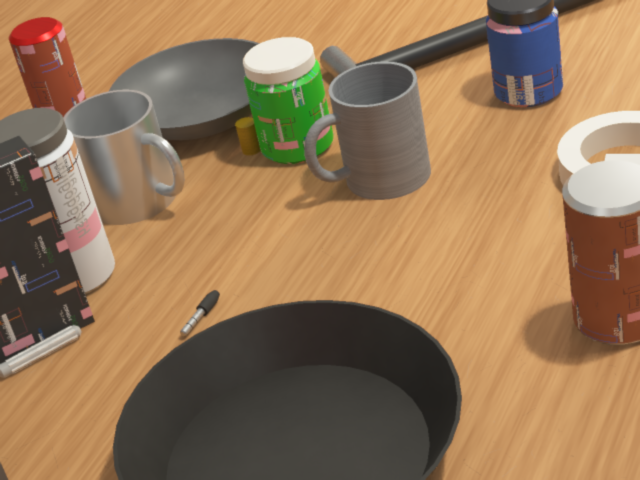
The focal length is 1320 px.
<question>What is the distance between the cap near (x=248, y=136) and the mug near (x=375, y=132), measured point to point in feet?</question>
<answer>0.6 feet</answer>
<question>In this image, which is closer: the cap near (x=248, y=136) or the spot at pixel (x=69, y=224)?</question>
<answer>the spot at pixel (x=69, y=224)</answer>
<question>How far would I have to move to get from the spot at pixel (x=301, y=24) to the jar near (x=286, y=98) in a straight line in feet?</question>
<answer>1.0 feet</answer>
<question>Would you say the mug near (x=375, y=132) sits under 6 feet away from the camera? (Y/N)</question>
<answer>Y</answer>
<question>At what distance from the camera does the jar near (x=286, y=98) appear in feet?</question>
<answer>3.9 feet</answer>
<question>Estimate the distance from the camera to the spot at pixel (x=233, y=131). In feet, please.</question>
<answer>4.3 feet</answer>
